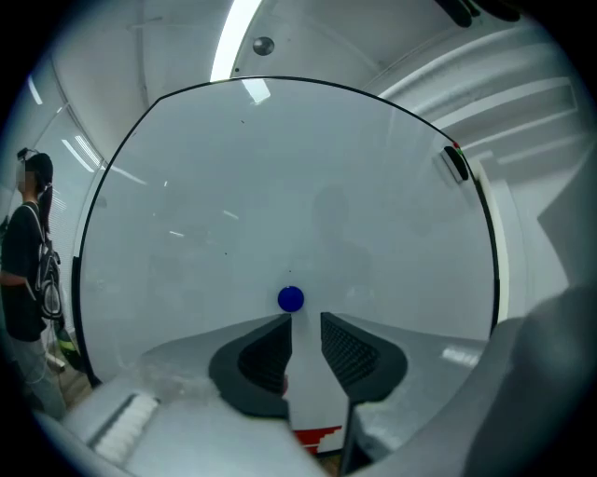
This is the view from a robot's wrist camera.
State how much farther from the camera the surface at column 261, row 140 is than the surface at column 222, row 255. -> about 1.7 inches
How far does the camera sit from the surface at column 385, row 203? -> about 8.0 inches
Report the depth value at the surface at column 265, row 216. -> about 6.9 inches
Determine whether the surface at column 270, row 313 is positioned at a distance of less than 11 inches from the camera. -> yes
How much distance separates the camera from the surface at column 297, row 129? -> about 8.5 inches
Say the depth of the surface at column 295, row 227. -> about 7.0 inches
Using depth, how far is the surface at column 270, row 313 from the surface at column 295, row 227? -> about 4.3 inches
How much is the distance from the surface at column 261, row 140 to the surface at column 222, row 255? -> about 7.7 inches
